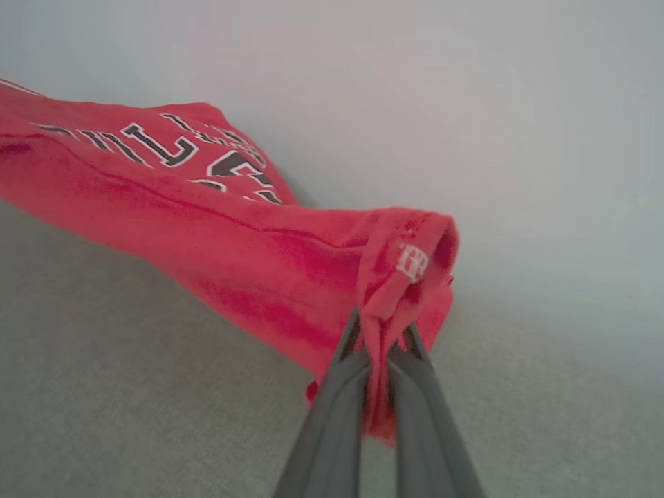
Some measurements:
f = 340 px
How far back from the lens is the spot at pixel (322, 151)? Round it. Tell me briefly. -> 35 centimeters, roughly.
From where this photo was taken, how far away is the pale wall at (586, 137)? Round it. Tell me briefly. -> Depth: 23 centimeters.
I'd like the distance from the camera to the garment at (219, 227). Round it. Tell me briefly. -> About 16 centimeters.
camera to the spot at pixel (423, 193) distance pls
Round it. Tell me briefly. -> Looks like 33 centimeters.
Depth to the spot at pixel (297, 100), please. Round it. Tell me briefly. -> 32 centimeters or so.
